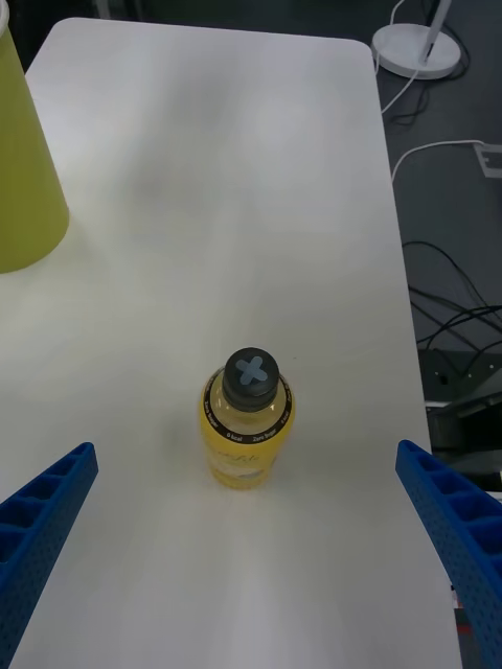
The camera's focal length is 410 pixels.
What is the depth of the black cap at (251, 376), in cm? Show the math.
True size ≈ 3.5 cm
Endpoints: (251, 347), (251, 411)
Size in the image = 411 - 347 = 64 px
Depth = focal length × true size / size in the image = 410 × 3.5 / 64 = 22.4 cm
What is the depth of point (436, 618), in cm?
33.7
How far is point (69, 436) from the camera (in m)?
0.400
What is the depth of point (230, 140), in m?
0.628
